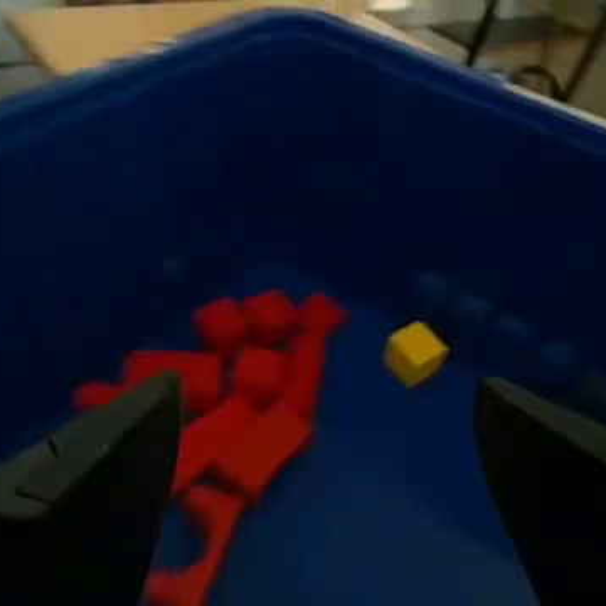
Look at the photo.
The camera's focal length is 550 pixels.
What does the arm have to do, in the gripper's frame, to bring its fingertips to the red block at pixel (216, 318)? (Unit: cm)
5.4 cm to the left; 9.3 cm down; 27.1 cm forward.
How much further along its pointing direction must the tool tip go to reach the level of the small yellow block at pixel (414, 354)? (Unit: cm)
25.7 cm.
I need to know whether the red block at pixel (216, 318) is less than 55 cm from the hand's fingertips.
Yes.
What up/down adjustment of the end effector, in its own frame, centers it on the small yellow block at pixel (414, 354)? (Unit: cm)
11.4 cm down.
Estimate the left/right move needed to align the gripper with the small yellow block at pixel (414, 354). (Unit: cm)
8.8 cm to the right.
